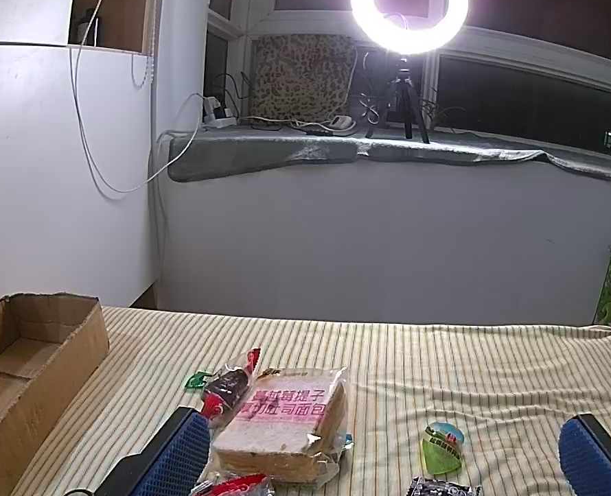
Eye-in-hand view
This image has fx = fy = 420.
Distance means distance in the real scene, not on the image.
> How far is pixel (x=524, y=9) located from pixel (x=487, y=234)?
113.2 cm.
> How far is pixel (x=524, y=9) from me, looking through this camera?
132.8 cm.
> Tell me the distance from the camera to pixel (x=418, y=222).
88.0 cm.
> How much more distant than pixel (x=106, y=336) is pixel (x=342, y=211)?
45.7 cm.
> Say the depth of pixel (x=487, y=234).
86.7 cm.
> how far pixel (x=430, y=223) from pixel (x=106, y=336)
67.9 cm.
